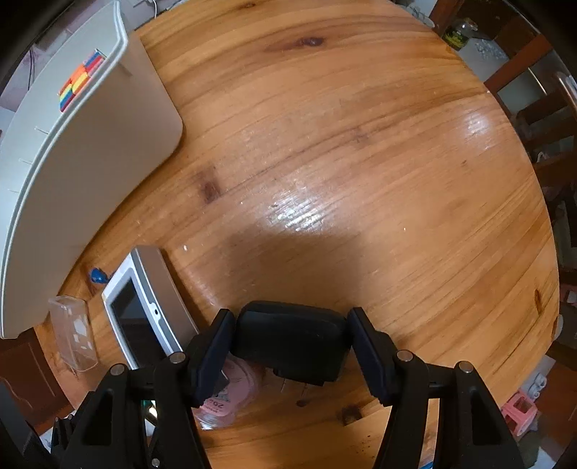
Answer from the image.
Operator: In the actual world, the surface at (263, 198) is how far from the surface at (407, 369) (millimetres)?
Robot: approx. 100 mm
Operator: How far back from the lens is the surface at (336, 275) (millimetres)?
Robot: approx. 110 mm
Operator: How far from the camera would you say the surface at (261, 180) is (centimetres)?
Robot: approx. 11.0 cm
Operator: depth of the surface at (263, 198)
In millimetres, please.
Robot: approx. 110 mm
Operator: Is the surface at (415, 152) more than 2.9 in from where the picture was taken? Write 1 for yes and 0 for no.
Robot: 1
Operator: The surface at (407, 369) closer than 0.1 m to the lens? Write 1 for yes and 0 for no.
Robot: 1
